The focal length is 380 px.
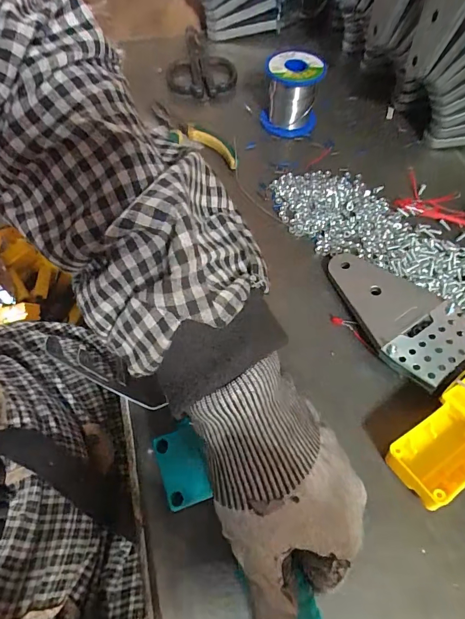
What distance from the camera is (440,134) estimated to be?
0.432 m

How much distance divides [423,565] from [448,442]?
79 millimetres

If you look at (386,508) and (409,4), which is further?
(409,4)

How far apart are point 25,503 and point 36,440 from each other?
0.155 ft

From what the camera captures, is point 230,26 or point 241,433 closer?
point 241,433

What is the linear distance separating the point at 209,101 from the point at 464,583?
1.729 ft

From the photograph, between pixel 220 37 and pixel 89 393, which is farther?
pixel 220 37

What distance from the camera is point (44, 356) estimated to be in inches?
16.67

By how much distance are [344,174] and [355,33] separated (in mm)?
253

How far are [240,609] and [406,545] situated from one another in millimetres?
111

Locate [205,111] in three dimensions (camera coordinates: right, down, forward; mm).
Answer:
(-34, -248, 476)

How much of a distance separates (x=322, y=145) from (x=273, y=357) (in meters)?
0.347

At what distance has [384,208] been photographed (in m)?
0.389

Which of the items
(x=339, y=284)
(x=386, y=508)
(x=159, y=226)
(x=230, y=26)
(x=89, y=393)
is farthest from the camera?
(x=230, y=26)

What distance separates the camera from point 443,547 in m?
0.243

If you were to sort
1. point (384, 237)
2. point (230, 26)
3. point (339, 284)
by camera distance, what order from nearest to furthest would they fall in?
point (339, 284) → point (384, 237) → point (230, 26)

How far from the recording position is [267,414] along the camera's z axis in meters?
0.166

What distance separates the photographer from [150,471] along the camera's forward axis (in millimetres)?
260

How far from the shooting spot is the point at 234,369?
0.162 meters

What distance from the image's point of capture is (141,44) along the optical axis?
0.564 metres

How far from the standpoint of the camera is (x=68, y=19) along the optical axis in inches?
7.12

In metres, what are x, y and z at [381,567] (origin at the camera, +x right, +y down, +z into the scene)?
(0.093, 0.161, 0.238)

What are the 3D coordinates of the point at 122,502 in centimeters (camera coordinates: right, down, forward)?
(-11.1, 19.3, 38.2)
